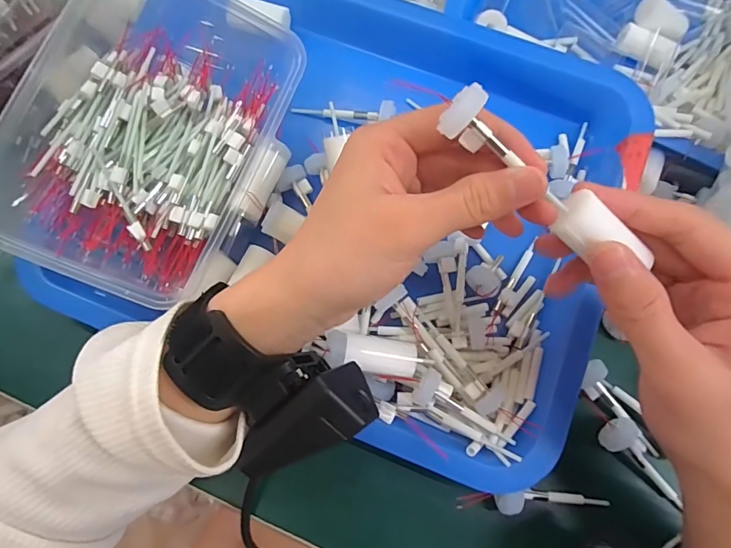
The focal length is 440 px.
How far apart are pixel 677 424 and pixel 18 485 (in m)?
0.278

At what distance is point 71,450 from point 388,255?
162 millimetres

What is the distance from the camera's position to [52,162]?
22.7 cm

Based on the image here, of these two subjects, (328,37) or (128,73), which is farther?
(328,37)

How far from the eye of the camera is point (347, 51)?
324mm

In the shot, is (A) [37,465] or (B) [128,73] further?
(B) [128,73]

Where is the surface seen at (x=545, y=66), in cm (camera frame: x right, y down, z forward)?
(12.0, -13.9, 29.4)

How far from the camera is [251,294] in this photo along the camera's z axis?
178 mm

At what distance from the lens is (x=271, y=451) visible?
0.669 feet

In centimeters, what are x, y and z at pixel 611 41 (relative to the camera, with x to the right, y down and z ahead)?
(18.3, -17.2, 32.7)

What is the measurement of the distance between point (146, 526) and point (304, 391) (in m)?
0.717

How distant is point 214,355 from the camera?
179 mm

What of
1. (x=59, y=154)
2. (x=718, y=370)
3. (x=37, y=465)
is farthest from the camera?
(x=59, y=154)

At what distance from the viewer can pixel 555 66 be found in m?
0.292

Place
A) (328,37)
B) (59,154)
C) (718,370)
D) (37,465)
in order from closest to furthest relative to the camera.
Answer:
(718,370)
(37,465)
(59,154)
(328,37)

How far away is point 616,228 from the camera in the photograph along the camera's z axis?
0.172m

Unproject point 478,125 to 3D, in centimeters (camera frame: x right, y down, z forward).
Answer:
(4.2, -5.6, 16.6)

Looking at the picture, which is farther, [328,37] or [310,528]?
[328,37]

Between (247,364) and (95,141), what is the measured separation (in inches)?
6.01

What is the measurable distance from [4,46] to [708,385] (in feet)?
1.357

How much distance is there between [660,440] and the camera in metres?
0.185

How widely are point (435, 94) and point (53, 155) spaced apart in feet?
0.818

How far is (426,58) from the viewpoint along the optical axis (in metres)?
0.313
